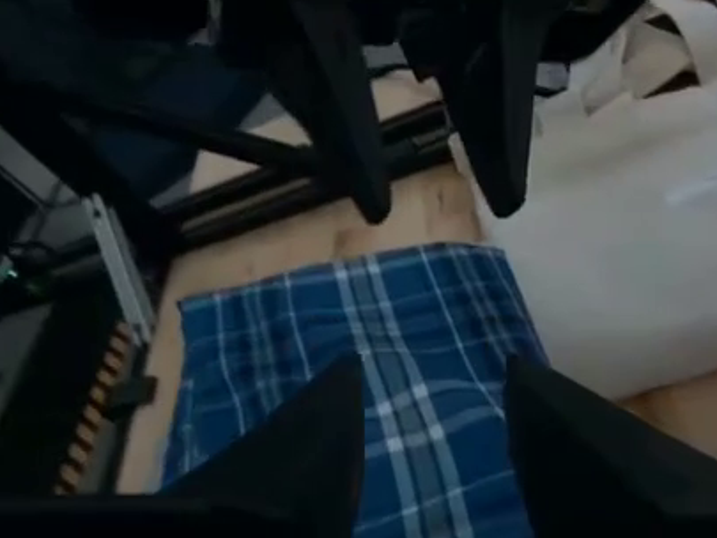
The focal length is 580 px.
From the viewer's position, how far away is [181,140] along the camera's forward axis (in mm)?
502

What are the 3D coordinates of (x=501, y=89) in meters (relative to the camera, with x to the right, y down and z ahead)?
(0.040, -0.050, 0.159)

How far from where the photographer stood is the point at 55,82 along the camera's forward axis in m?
0.47

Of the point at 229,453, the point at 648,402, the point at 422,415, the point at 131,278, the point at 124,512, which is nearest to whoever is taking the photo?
the point at 124,512

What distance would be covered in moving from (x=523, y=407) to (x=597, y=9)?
0.573ft

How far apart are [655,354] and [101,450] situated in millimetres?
448

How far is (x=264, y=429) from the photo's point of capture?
0.07 m

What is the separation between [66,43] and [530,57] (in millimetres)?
446

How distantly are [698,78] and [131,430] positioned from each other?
0.55 m

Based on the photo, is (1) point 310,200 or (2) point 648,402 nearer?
(2) point 648,402

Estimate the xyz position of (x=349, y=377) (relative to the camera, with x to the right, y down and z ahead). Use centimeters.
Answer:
(-0.1, 1.8, 9.5)

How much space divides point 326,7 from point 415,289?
0.17m

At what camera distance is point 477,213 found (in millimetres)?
448

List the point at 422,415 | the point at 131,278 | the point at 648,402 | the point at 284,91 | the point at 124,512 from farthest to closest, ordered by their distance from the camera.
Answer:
1. the point at 131,278
2. the point at 648,402
3. the point at 422,415
4. the point at 284,91
5. the point at 124,512

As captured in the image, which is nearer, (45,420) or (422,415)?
(422,415)

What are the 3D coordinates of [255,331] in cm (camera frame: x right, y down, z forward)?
(-5.0, 3.1, 28.6)

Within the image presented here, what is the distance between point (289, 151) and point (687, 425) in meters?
0.38

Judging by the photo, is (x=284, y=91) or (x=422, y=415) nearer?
(x=284, y=91)

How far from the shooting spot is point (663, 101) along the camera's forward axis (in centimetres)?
41.3

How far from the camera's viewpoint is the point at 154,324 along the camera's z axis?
57.9cm

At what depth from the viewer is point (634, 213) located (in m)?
0.38

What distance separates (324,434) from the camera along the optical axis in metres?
0.07

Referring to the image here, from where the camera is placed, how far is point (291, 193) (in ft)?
1.92
